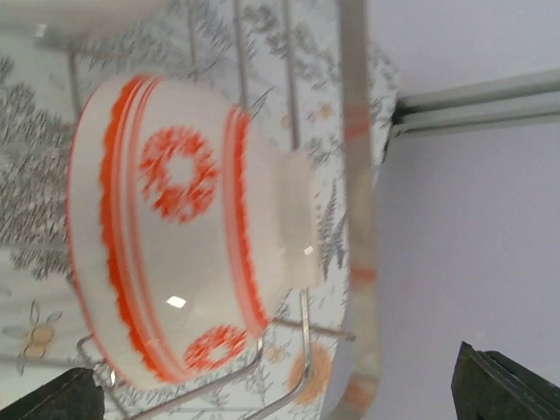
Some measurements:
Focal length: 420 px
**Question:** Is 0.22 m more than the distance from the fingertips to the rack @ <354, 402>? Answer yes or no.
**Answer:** yes

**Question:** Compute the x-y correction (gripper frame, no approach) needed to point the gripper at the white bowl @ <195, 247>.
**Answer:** left 0.022 m and up 0.022 m

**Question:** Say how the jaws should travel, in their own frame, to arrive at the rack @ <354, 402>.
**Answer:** right 0.033 m, down 0.068 m and forward 0.061 m

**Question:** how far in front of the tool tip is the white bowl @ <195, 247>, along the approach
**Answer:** 0.026 m

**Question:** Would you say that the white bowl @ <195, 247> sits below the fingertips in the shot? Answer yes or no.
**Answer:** no

